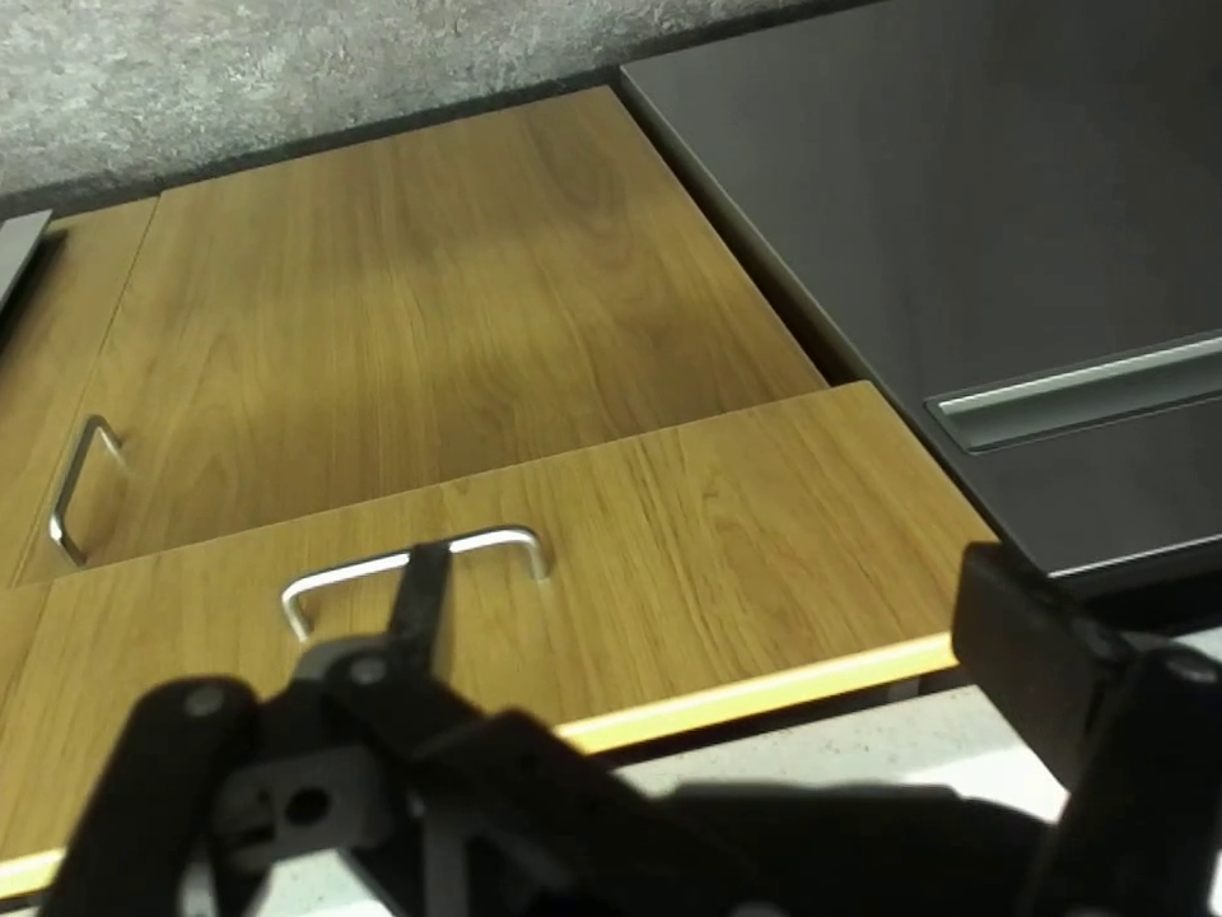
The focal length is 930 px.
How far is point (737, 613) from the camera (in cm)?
33.7
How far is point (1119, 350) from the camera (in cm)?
45.7
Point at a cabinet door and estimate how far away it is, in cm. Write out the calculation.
Location: (437, 306)
Edges: (91, 388), (717, 236)
Size in the image = sqrt((717 - 91)^2 + (388 - 236)^2) = 644 px
True size ≈ 42.8 cm
Distance = focal length * true size / size in the image = 930 * 42.8 / 644 = 61.8 cm
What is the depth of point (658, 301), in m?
0.572
